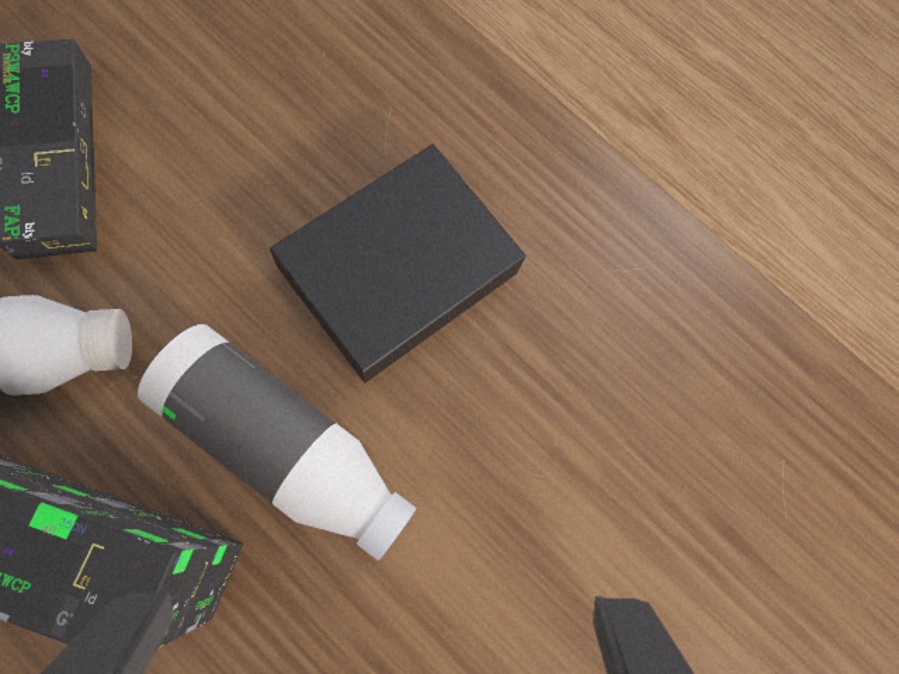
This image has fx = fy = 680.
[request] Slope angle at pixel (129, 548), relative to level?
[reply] 0°.
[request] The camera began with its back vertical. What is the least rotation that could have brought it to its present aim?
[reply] 74°.
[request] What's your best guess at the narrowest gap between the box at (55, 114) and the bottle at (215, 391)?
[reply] 8.4 centimeters.
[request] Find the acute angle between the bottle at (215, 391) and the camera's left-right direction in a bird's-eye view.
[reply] 36°.
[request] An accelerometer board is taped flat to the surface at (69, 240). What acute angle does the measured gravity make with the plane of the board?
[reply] 2°.
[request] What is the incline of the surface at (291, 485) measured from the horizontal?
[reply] 29°.
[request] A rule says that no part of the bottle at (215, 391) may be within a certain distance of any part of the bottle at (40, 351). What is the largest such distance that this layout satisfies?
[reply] 1.9 centimeters.
